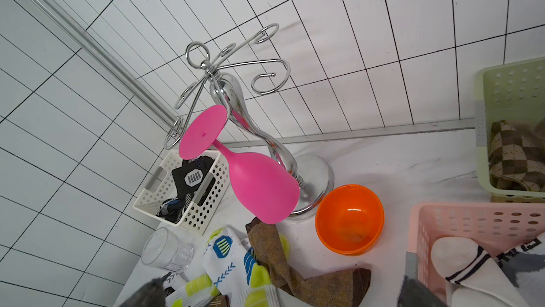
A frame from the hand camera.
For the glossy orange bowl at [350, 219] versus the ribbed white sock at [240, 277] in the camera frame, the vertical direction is up.
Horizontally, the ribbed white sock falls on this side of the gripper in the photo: left
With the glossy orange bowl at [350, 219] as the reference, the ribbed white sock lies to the left in the picture.
